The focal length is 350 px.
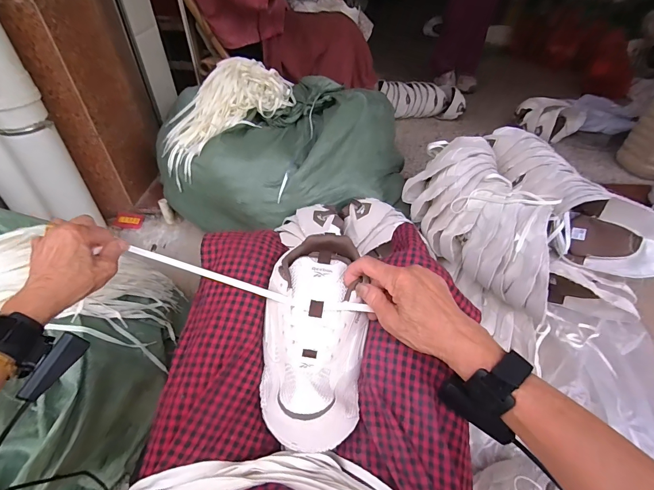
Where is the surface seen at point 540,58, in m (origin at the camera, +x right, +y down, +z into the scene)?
(1.106, -0.966, 1.799)

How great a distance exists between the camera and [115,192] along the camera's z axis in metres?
1.04

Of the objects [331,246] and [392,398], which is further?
[331,246]

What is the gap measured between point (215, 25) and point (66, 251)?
1085 mm

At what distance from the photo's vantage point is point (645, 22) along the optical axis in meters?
1.68

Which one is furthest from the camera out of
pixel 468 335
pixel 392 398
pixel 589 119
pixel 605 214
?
pixel 589 119

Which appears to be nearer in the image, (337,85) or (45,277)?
(45,277)

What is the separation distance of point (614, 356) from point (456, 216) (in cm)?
47.5

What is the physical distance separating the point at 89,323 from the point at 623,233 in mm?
1025

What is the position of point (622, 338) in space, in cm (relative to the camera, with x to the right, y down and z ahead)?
(66.9, 21.1, 78.6)

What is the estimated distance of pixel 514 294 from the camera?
669mm

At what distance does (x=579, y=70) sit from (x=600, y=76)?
0.10m

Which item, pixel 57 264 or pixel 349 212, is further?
pixel 349 212

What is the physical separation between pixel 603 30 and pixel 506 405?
6.531 feet

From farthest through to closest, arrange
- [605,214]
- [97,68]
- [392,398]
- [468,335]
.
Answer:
[97,68], [605,214], [392,398], [468,335]

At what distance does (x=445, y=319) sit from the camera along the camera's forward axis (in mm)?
319

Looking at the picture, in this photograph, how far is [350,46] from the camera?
3.942ft

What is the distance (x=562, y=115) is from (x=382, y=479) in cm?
145.6

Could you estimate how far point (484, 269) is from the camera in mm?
692

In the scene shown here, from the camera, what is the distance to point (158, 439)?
360 mm

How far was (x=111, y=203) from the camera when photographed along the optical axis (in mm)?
1050

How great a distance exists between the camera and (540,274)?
64.1 cm

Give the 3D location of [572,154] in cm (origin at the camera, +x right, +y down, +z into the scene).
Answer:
(89.6, -33.3, 127.0)
